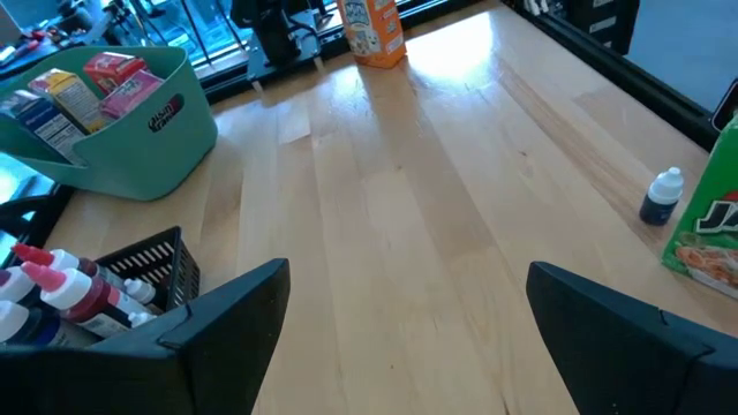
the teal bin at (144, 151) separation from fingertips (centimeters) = 43
